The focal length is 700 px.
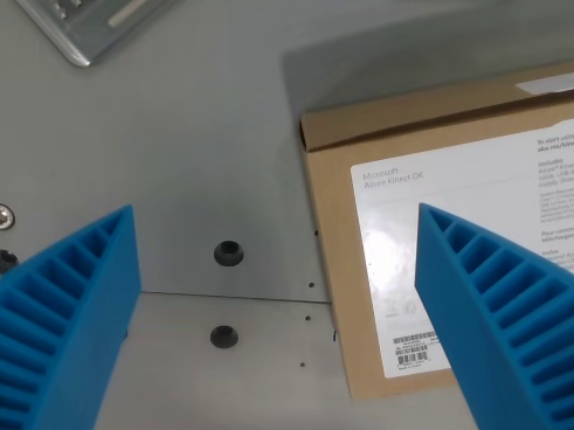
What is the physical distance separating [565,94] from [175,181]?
210 mm

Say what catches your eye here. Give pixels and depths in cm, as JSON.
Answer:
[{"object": "grey metal table", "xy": [189, 141], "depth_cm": 39.7}, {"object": "brown cardboard box", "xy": [457, 153], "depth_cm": 34.0}]

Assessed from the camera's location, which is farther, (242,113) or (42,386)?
(242,113)

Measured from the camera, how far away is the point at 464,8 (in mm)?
372

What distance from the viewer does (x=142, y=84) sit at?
38.2cm

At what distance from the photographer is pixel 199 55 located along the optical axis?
14.83 inches

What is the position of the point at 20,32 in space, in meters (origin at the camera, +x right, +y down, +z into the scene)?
(-0.138, -0.095, 0.368)

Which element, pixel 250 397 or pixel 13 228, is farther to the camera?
pixel 250 397

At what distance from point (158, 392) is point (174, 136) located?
182 mm

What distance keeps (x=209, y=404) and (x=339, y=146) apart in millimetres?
227

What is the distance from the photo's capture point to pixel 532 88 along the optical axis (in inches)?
13.56

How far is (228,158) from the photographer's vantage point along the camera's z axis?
15.84 inches

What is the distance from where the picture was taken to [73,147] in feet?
1.30

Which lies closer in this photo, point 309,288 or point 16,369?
point 16,369

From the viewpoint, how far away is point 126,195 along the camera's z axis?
1.346 feet

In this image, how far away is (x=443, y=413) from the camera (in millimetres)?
486

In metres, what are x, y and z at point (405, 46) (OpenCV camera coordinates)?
(0.063, -0.090, 0.379)

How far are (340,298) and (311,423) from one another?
152 millimetres
